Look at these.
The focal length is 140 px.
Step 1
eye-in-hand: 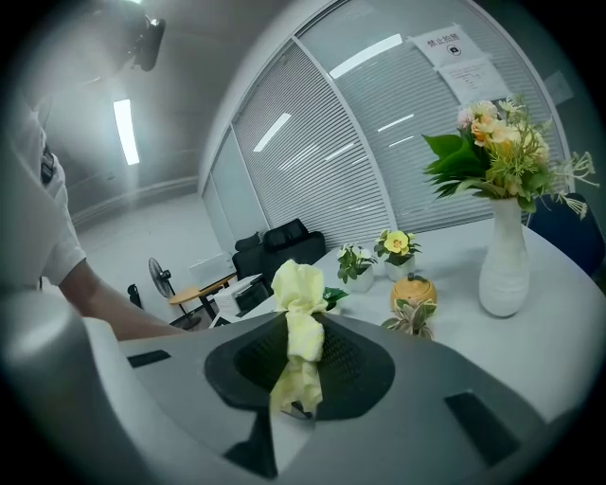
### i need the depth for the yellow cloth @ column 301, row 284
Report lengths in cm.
11.0

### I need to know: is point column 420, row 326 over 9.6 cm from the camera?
Yes.

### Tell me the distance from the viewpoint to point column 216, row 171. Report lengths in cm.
196.3

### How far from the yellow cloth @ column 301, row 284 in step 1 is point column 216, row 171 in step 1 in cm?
254.6

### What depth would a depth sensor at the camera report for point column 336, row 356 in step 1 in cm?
7.4

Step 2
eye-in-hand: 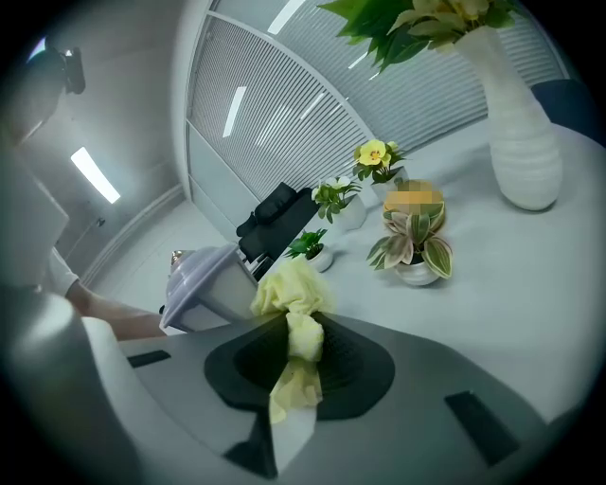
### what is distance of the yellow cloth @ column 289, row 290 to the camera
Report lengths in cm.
10.1

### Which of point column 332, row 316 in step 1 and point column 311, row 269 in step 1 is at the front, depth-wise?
point column 332, row 316 in step 1

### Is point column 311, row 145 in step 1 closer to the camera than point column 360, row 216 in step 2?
No.

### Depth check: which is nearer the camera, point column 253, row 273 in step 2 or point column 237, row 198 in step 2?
point column 253, row 273 in step 2

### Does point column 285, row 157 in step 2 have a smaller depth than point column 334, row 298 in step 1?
No.

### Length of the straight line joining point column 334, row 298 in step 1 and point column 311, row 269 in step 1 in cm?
22.7

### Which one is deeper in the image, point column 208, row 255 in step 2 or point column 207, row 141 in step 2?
point column 207, row 141 in step 2

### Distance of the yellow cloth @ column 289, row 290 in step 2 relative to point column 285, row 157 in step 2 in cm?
99.6

